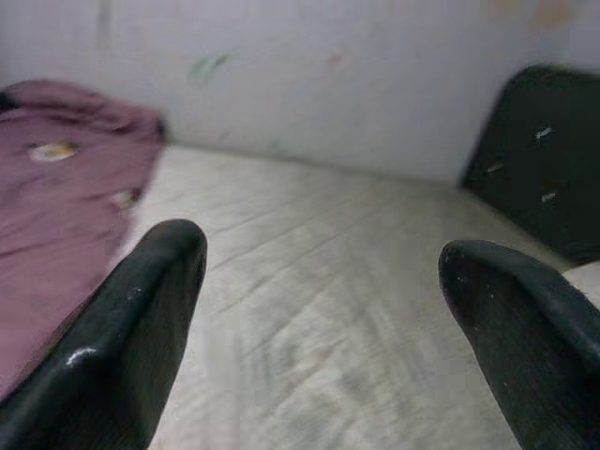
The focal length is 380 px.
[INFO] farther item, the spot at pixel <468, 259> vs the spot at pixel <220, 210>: The spot at pixel <220, 210>.
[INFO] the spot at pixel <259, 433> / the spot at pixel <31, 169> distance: 32.4 in.
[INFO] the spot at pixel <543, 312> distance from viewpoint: 2.6 in.
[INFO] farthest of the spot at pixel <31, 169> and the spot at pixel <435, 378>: The spot at pixel <31, 169>.
